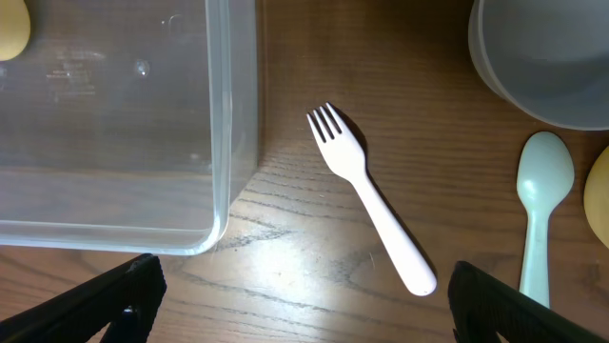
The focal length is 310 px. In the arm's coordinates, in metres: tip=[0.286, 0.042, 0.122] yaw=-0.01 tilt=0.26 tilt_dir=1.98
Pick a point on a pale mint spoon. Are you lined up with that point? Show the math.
Pale mint spoon: pixel (546, 172)
Where the gripper would land: (322, 183)
Gap right in the picture ≈ 0.146 m
Gap up in the picture ≈ 0.014 m
Picture right, in the arm's axes = (cos(yaw), sin(yaw)) = (cos(-0.01), sin(-0.01)) = (1.000, -0.010)
Picture up, in the arm's axes = (-sin(yaw), cos(yaw)) = (0.010, 1.000)
Move = gap right × picture right + gap up × picture up = 0.146 × (1.000, -0.010) + 0.014 × (0.010, 1.000) = (0.146, 0.013) m
Goal = tip + move = (0.286, 0.042) + (0.146, 0.013) = (0.432, 0.055) m
Distance to move = √(0.146² + 0.013²) = 0.147 m
Lined up (within 0.02 m)? 0.147 ≥ 0.02, so no
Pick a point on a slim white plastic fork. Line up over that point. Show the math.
Slim white plastic fork: pixel (341, 149)
Where the gripper would land: (322, 183)
Gap right in the picture ≈ 0.013 m
Gap up in the picture ≈ 0.027 m
Picture right, in the arm's axes = (cos(yaw), sin(yaw)) = (cos(-0.01), sin(-0.01)) = (1.000, -0.010)
Picture up, in the arm's axes = (-sin(yaw), cos(yaw)) = (0.010, 1.000)
Move = gap right × picture right + gap up × picture up = 0.013 × (1.000, -0.010) + 0.027 × (0.010, 1.000) = (0.013, 0.027) m
Goal = tip + move = (0.286, 0.042) + (0.013, 0.027) = (0.299, 0.069) m
Distance to move = √(0.013² + 0.027²) = 0.030 m
Already lined up (within 0.02 m)? 0.030 ≥ 0.02, so no
